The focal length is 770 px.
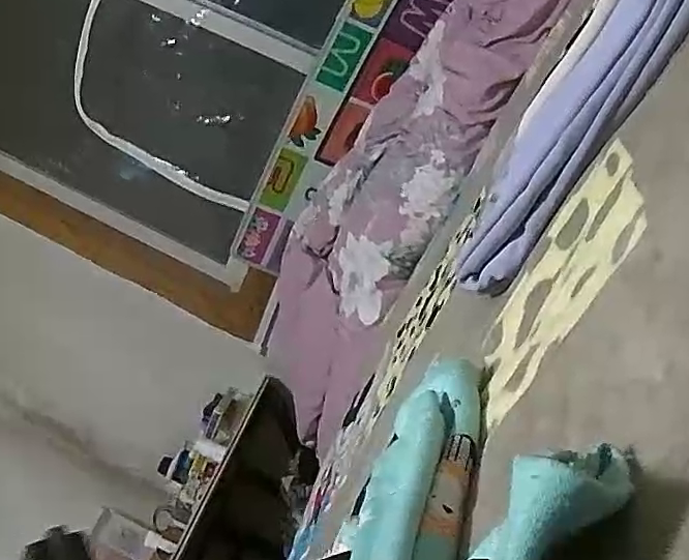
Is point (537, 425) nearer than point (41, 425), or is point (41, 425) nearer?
point (537, 425)

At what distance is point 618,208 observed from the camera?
0.309m

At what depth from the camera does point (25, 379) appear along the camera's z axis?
8.019 feet

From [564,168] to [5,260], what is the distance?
2206 mm

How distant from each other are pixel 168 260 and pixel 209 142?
40.2 cm

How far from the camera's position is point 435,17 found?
1687 millimetres

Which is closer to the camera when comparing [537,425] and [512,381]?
[537,425]

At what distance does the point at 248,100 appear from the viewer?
190.3 cm

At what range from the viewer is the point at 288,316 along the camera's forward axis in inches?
74.74

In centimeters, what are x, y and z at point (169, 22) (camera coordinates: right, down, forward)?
(-46.8, -66.0, 186.9)

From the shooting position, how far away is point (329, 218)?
173.3 centimetres

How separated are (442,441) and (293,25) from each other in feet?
5.334

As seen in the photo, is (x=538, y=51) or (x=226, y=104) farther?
(x=226, y=104)

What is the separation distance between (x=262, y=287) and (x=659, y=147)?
1846 millimetres

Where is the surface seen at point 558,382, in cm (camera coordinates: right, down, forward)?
(7.8, 3.7, 27.3)

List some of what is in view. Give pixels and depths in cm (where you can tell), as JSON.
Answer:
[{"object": "lilac garment", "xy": [605, 91], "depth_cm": 38.2}, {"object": "window", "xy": [140, 8]}]

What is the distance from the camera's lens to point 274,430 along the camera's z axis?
7.313ft

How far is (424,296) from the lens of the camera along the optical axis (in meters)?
0.984
